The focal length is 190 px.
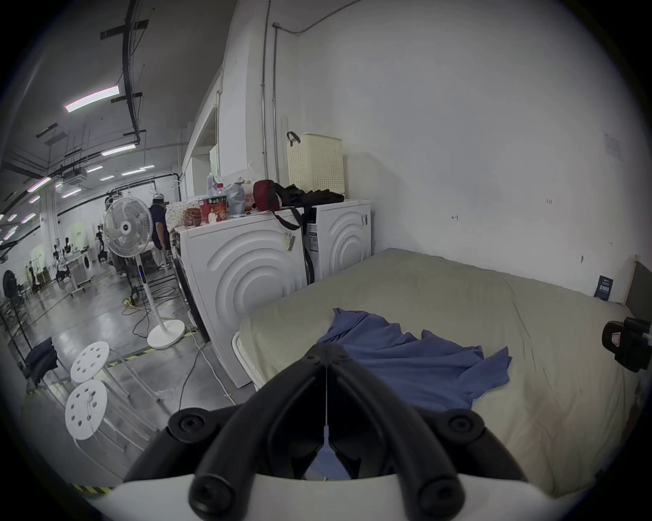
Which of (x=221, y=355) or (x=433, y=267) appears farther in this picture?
(x=433, y=267)

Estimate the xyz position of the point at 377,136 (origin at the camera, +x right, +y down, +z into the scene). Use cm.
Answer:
(39.7, -97.4, 127.2)

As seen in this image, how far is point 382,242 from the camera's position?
5.051 ft

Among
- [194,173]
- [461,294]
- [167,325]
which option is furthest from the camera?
[194,173]

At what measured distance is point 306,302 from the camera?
2.419 ft

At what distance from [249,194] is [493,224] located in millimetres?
1485

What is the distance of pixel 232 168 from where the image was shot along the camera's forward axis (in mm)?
1759

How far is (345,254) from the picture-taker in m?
1.247

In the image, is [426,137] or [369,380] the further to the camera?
[426,137]

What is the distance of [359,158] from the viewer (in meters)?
1.450

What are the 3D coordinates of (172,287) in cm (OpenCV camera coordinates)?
(-208.4, 36.5, 206.6)

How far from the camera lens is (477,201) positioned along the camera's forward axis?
36.76 inches

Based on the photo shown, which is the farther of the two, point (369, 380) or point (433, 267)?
point (433, 267)

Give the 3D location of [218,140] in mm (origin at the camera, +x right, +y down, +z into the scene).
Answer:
(-1396, -1560, 1932)

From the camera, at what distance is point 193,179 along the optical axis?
3.623 m

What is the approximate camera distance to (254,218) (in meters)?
0.748

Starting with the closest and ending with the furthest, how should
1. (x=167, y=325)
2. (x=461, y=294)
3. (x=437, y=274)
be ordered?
(x=461, y=294) → (x=437, y=274) → (x=167, y=325)

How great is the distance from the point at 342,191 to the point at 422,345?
1.313 m

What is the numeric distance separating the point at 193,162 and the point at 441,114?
4.932m

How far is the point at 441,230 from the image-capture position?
1.167 meters

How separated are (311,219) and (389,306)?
2.001 feet

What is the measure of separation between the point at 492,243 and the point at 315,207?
3.689 ft

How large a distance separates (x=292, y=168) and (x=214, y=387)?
1.530m
